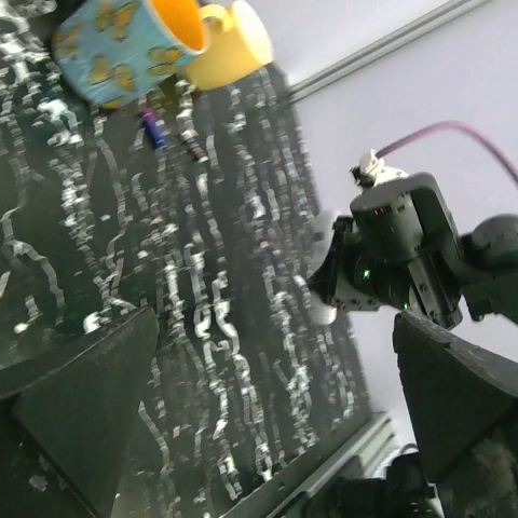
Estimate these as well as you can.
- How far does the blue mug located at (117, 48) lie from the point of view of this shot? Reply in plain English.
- It's about 34.9 cm away.
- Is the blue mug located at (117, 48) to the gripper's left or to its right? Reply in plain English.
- Pretty sure it's left.
